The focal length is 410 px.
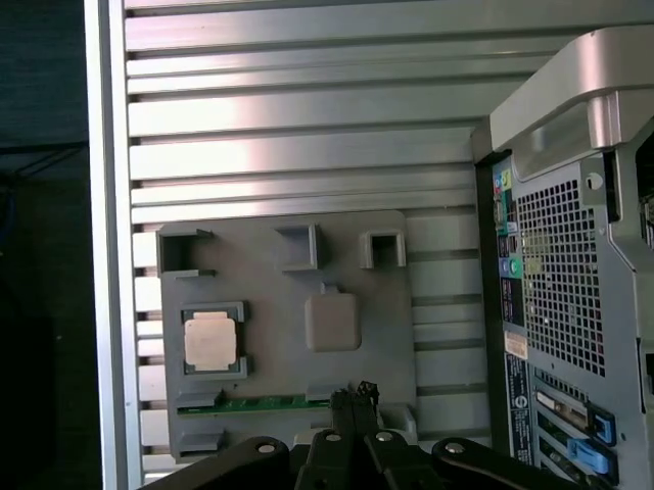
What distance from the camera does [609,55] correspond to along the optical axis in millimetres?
194

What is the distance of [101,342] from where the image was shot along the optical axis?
1.189ft

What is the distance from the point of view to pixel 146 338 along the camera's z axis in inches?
14.34

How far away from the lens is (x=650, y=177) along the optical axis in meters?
0.212

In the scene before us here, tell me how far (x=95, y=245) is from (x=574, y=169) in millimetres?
380

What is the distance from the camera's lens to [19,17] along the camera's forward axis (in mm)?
1247

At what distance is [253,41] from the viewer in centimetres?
36.7

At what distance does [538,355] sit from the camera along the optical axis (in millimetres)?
285

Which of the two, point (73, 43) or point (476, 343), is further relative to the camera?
point (73, 43)

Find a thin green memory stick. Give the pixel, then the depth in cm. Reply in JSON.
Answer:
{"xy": [255, 403], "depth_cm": 33.9}

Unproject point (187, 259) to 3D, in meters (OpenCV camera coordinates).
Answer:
(-0.122, 0.008, 0.357)

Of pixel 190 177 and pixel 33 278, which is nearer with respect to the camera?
pixel 190 177

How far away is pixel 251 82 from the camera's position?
0.367 m

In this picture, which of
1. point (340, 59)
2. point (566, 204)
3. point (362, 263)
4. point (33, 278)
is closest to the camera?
point (566, 204)

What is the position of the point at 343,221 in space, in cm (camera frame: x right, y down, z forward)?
(1.6, -2.6, 35.8)

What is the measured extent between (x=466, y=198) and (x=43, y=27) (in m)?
1.481

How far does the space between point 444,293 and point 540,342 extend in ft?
0.310

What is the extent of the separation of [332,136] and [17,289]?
127.8 cm
